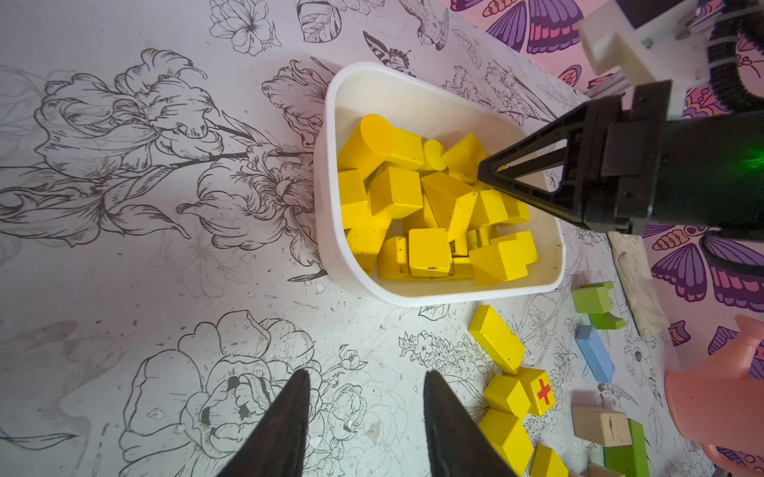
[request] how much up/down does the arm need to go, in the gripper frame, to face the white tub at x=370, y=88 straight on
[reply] 8.9 centimeters up
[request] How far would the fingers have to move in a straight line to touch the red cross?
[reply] 24.5 centimeters
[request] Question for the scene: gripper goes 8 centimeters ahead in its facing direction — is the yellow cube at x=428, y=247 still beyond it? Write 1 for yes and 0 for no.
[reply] 1
